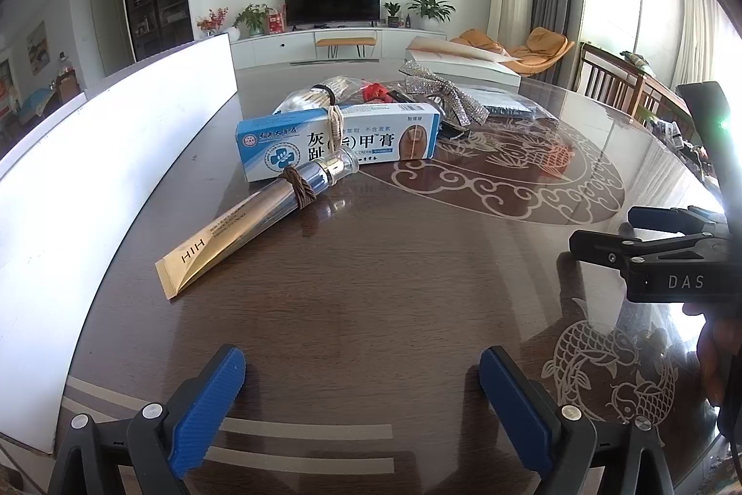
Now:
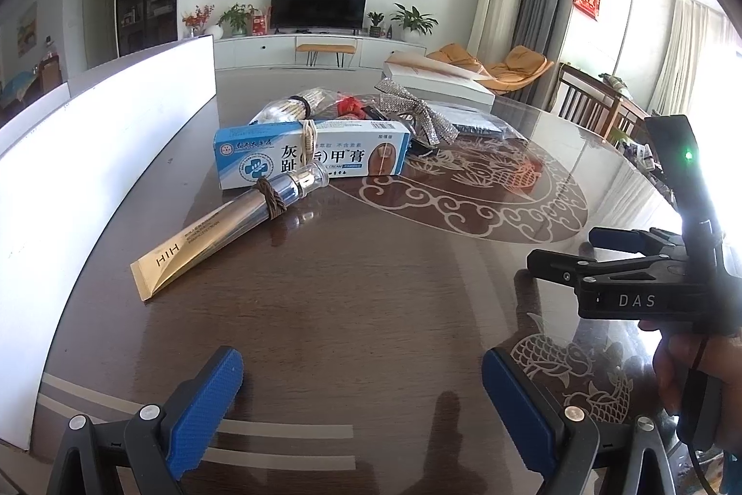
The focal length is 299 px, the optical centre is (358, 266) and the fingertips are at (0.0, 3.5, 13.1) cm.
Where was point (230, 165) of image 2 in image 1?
[255, 156]
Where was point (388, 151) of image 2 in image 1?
[419, 134]
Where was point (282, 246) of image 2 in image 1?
[314, 236]
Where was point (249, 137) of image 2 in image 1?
[273, 126]
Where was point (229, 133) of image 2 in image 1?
[251, 124]
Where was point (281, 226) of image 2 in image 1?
[312, 215]
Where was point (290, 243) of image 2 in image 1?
[322, 233]
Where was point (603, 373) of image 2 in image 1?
[649, 361]
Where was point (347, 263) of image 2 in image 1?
[383, 251]
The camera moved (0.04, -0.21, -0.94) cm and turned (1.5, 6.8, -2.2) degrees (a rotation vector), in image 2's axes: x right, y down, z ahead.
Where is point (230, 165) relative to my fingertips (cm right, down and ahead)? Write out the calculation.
In image 1: (255, 156)
Lens distortion: too large to triangulate
Depth ~ 18.6 cm
Right of the camera ~ -8.9 cm
Down from the camera ~ -7.0 cm
Offset = (right, down, depth) - fingertips = (-8.9, -7.0, 18.6) - (0.0, 3.5, 13.1) = (-8.9, -10.5, 5.5) cm
Between the fingers? no
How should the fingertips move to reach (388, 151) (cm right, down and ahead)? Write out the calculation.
In image 1: (419, 134)
Lens distortion: small
Without the rotation = (419, 134) rotated by (-1.5, -6.8, 2.2) degrees = (387, 147)
Parallax in y = 147 - 151 = -4 px, too small to triangulate
Depth ~ 21.7 cm
Right of the camera ~ 2.3 cm
Down from the camera ~ -8.8 cm
Offset = (right, down, depth) - fingertips = (2.3, -8.8, 21.7) - (0.0, 3.5, 13.1) = (2.3, -12.3, 8.6) cm
Between the fingers? no
